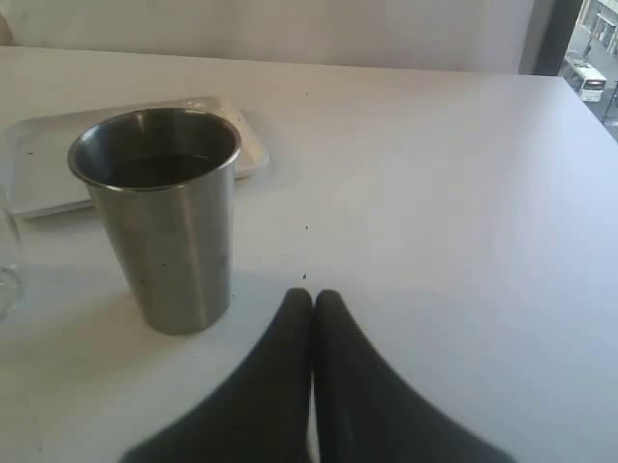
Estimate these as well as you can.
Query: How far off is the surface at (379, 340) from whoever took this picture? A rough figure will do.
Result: 31 centimetres or so.
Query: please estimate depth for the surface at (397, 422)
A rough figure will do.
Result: Its depth is about 6 centimetres.
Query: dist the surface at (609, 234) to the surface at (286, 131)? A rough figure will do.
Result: Estimated: 33 centimetres.
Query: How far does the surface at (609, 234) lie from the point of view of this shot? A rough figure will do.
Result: Somewhere near 40 centimetres.
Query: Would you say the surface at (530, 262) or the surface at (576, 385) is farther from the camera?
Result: The more distant is the surface at (530, 262).
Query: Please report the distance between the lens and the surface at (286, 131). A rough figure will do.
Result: It's about 55 centimetres away.
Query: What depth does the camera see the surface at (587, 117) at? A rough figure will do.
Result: Somewhere near 58 centimetres.
